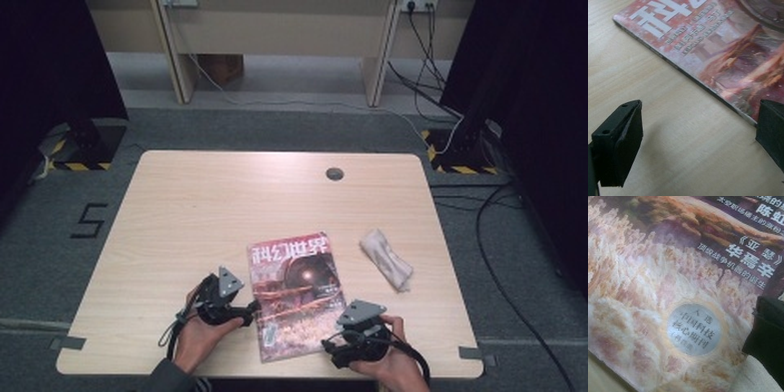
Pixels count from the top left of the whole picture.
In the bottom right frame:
Going straight from the point at (732, 363) to the glossy red magazine cover located at (642, 271) covers 5.0 cm.
The depth of the glossy red magazine cover located at (642, 271) is 9.9 cm.
Taking depth into account, the point at (773, 381) and the point at (600, 337) are 8.1 cm apart.
Between the point at (620, 294) and the point at (773, 381), the one closer to the camera is the point at (620, 294).
